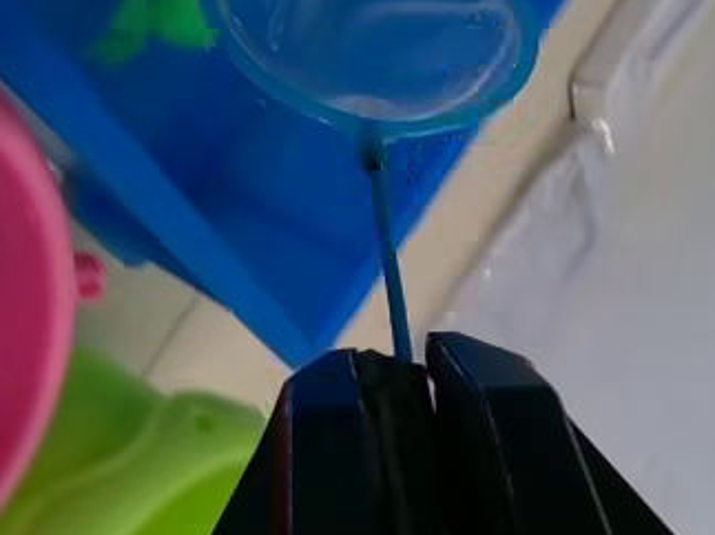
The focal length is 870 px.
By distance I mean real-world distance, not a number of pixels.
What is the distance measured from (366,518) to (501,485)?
0.035 feet

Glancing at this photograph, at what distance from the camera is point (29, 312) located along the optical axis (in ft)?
0.515

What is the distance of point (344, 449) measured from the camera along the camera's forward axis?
0.068 metres

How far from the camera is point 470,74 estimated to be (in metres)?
0.194

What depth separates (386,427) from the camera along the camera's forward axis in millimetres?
75

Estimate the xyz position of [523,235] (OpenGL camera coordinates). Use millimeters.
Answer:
(110, 20, -585)

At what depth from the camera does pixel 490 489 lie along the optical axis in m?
0.065

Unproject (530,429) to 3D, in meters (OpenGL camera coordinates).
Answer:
(0.014, -0.013, -0.069)

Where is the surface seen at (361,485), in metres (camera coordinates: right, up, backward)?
(0.000, -0.017, -0.065)

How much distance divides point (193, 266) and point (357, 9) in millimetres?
69

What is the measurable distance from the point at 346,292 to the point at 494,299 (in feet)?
1.065

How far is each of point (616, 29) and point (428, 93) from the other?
44.8 centimetres

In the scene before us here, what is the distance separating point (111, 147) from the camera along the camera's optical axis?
17.8cm

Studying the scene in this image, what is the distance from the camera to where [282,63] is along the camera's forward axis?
187mm

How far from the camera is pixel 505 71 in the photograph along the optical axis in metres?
0.198

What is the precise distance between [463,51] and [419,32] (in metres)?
0.011

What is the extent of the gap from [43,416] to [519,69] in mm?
127

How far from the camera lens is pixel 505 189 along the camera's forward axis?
562 millimetres
